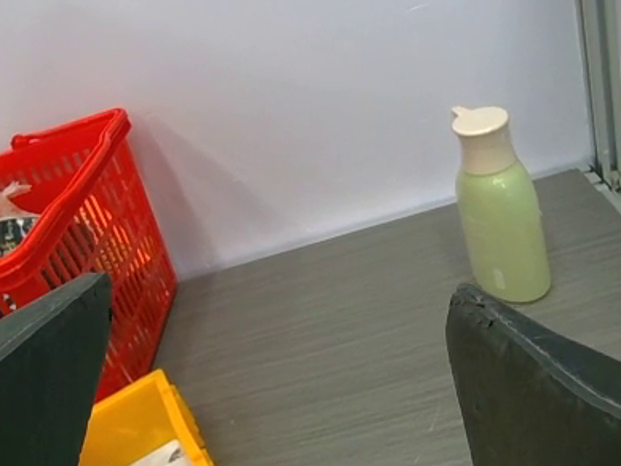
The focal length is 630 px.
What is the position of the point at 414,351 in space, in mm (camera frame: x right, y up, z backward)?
(95, -109, -582)

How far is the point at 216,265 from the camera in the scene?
0.837m

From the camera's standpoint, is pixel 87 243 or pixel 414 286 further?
pixel 414 286

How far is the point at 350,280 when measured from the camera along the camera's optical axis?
2.301 ft

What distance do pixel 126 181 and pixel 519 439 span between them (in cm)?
63.4

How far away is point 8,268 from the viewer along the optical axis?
1.499 feet

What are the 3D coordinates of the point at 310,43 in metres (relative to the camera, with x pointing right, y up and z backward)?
(0.000, 0.212, -0.696)

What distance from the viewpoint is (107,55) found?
0.700 meters

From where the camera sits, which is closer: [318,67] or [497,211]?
[497,211]

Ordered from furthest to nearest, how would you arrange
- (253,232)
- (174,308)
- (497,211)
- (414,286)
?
(253,232), (174,308), (414,286), (497,211)

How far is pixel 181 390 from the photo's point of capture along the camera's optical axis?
0.637 metres

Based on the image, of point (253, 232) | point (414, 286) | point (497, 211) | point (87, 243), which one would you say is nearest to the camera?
point (497, 211)

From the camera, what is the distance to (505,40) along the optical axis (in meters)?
0.696

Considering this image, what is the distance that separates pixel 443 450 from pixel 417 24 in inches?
17.49

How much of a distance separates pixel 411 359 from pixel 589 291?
17.4cm

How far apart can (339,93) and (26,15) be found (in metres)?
0.363

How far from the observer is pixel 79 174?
0.572 metres

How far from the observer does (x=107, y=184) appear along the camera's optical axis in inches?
25.28

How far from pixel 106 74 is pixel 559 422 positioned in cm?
71.1

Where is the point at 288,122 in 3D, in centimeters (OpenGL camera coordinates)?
(-2.7, 13.2, -74.4)

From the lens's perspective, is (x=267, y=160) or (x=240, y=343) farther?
(x=267, y=160)

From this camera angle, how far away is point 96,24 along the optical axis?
683 mm

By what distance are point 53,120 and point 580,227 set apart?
61.0 cm
